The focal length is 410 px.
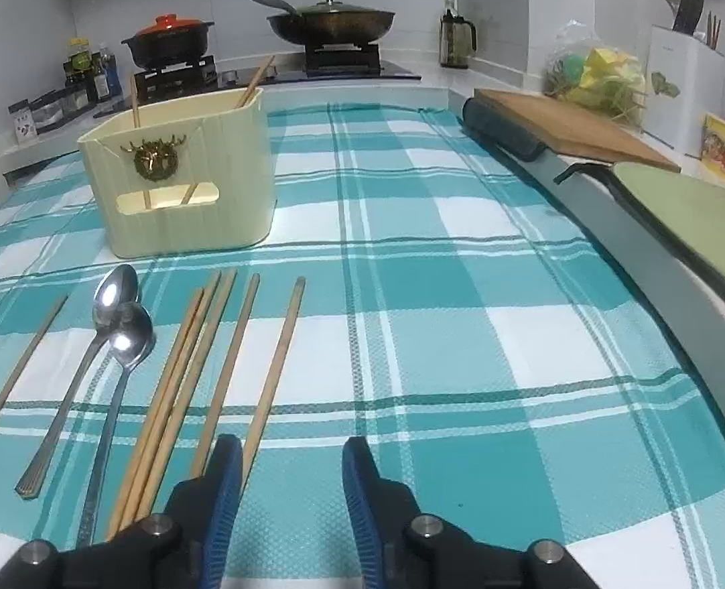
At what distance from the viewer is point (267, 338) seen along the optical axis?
10.37 inches

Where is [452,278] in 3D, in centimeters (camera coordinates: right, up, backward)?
(7.1, 1.3, -31.8)

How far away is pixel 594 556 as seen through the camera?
0.146 meters

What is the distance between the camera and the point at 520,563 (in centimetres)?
6.8

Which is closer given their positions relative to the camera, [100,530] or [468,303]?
[100,530]

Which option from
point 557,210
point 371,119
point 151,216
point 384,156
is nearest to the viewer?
point 151,216

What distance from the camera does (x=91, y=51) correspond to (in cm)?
98.2

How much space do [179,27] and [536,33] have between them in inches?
32.80

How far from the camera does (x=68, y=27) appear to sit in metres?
0.867

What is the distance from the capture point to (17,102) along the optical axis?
0.694 metres

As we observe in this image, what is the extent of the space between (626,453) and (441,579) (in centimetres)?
19.6

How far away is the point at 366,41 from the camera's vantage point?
890 millimetres

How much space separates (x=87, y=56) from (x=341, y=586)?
142.0 cm

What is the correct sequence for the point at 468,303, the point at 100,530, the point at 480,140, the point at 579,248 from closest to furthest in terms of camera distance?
1. the point at 100,530
2. the point at 468,303
3. the point at 579,248
4. the point at 480,140

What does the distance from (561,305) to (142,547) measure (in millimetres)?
311

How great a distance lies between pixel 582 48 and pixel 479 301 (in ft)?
2.467

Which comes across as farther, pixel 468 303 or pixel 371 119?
pixel 371 119

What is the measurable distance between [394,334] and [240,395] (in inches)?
4.16

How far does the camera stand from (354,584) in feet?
0.468

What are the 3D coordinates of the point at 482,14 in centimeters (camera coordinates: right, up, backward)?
(37.8, 79.6, -94.2)

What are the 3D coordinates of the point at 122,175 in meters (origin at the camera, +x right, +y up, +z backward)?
(-0.196, 0.106, -0.295)

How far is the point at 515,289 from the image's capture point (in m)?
0.310

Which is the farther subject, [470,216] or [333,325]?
[470,216]
